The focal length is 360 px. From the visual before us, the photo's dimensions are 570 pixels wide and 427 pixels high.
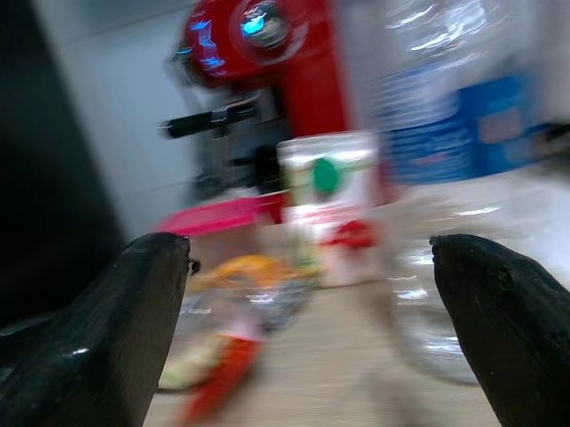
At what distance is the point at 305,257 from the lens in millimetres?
276

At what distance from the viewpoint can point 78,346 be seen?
54mm

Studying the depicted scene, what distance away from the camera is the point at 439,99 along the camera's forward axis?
0.139m

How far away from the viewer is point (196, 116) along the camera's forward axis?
0.529 metres

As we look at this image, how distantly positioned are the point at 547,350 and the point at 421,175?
10.2 cm

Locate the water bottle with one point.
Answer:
(454, 179)

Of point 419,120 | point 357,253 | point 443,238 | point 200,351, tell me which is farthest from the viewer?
point 357,253

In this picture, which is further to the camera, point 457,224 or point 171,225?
point 171,225

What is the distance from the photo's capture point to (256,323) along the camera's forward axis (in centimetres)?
22.7

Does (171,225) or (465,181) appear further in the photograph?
(171,225)

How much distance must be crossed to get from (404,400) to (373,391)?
0.59 inches

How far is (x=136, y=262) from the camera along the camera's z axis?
0.073m

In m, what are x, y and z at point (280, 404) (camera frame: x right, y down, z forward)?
(-0.001, 0.095, 0.175)

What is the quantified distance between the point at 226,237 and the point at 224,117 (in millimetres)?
219

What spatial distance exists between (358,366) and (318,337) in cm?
3.4

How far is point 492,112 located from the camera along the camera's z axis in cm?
14.4

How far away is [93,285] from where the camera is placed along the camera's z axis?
6.6 centimetres

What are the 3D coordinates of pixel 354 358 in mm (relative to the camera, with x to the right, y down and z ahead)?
(39, 82, 197)
